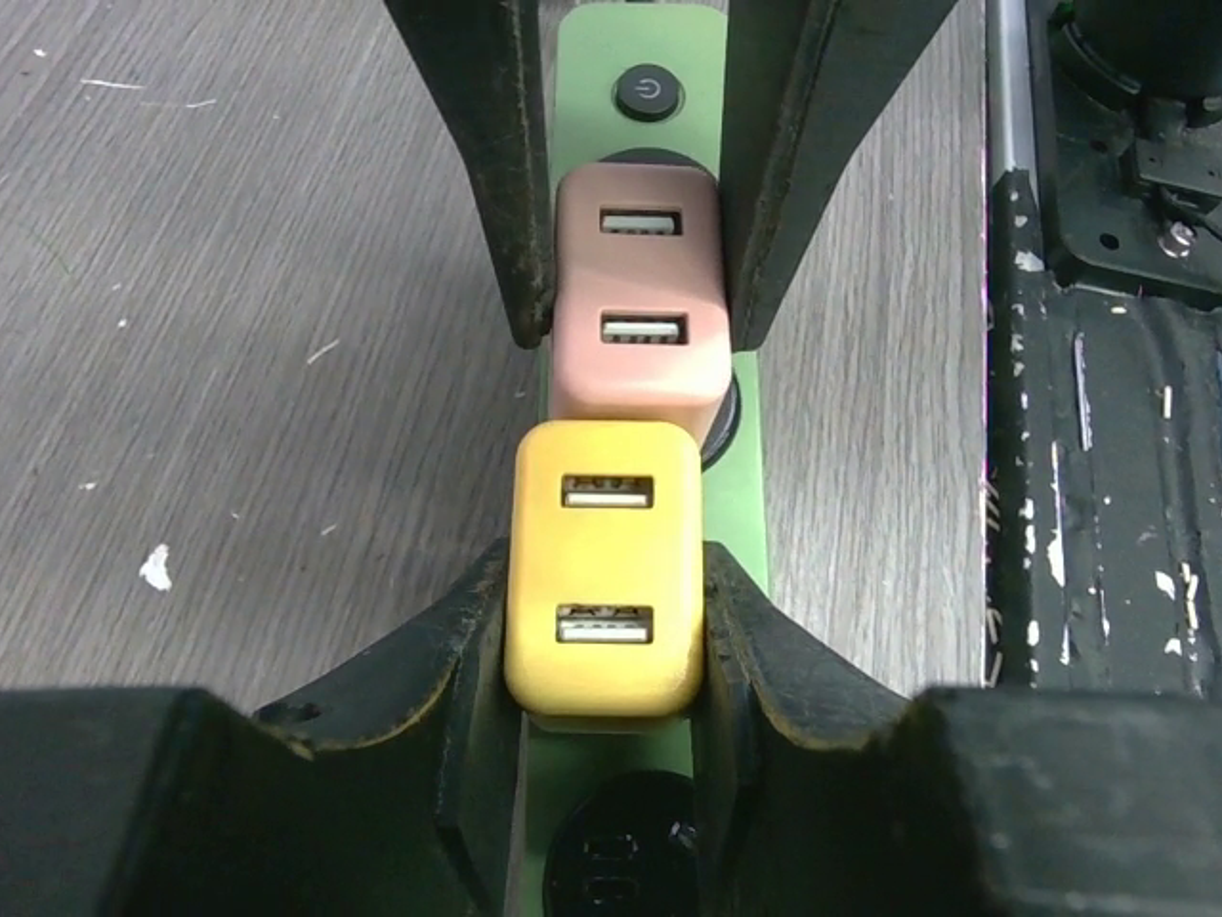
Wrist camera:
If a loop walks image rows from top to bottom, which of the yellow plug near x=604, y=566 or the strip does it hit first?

The strip.

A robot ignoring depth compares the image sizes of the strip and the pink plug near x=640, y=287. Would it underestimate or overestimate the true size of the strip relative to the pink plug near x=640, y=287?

Underestimate.

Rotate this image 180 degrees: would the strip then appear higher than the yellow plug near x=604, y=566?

No.

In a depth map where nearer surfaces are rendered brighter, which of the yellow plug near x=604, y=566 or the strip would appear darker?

The strip.

